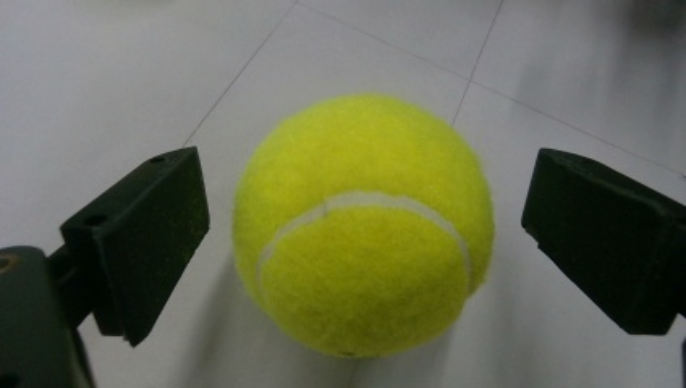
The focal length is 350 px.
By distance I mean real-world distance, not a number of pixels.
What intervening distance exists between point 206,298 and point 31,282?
6.1 cm

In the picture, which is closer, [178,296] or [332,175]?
[332,175]

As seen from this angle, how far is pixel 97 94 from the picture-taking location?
13.5 cm

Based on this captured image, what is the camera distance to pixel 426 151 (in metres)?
0.071

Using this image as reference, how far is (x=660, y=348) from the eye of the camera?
0.412 ft

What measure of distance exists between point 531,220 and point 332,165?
57mm

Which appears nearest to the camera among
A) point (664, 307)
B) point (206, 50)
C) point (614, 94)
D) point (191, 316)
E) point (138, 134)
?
point (664, 307)

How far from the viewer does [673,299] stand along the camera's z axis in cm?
6.1

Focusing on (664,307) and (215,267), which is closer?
(664,307)

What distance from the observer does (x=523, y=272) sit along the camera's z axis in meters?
0.130

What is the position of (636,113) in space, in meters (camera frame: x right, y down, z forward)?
(0.144, -0.039, 0.171)

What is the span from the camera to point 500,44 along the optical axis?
17.8cm

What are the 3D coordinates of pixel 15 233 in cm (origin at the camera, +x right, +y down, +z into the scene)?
(-10.5, 1.3, 11.1)

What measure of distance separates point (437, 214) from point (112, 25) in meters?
0.162

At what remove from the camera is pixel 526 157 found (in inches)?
5.97

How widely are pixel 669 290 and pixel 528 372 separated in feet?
0.230

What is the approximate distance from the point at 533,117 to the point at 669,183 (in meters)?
0.066

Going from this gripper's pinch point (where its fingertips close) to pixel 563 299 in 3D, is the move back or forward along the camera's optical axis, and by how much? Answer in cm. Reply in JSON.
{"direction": "forward", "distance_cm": 2.1}

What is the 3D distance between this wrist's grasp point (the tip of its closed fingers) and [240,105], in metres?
0.066

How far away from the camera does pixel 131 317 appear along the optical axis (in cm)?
6.4

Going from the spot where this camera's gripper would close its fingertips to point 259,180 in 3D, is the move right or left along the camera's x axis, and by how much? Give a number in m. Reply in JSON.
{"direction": "left", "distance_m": 0.022}

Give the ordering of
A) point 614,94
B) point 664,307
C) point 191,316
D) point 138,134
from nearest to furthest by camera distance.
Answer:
point 664,307
point 191,316
point 138,134
point 614,94

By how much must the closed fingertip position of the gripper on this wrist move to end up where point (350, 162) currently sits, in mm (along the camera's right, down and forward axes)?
(-3, -1, -41)

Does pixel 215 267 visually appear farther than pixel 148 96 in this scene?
No

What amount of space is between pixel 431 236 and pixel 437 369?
69 millimetres

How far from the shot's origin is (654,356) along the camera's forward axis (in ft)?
0.408

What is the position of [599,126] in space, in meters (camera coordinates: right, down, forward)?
(0.121, -0.032, 0.164)
